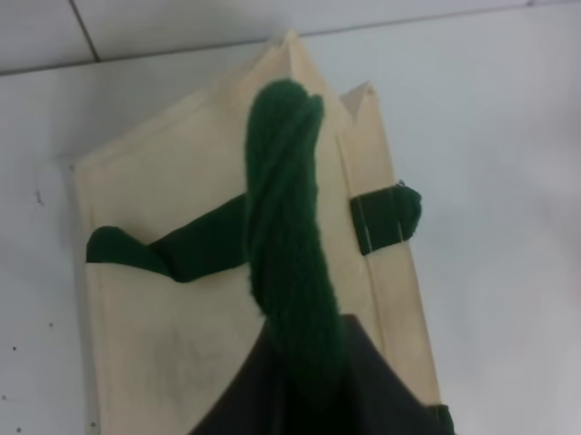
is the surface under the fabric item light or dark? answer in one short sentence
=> the surface is light.
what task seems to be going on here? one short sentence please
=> a cloth bag on a pale surface is being handled.
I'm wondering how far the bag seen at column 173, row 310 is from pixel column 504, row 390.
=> 10.3 in
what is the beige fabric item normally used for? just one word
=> carrying
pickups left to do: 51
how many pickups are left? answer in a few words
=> 51 pickups left
